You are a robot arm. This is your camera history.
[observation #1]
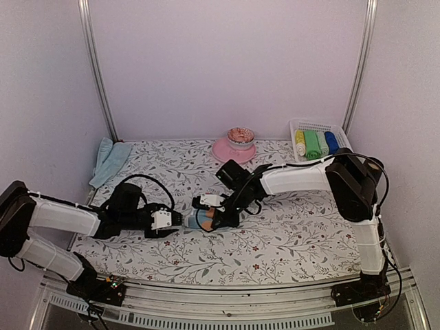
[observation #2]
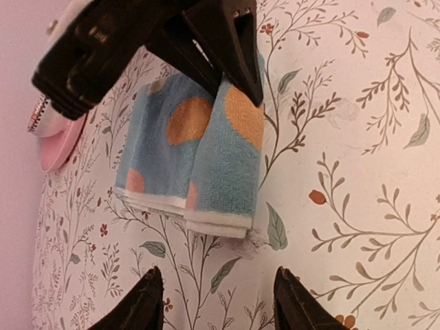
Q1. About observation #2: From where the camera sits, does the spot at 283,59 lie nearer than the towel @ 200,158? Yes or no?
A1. No

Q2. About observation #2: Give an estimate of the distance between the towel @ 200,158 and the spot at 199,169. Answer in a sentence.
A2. As the crow flies, the towel @ 200,158 to the spot at 199,169 is 0.6 cm.

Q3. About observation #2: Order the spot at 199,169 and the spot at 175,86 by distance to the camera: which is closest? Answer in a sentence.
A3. Comparing the spot at 199,169 with the spot at 175,86, the nearer to the camera is the spot at 199,169.

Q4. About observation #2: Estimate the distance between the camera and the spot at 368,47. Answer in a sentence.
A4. The spot at 368,47 is at a depth of 13.7 cm.

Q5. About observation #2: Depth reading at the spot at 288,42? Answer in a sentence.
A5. Along the camera's viewing axis, the spot at 288,42 is 17.9 cm out.

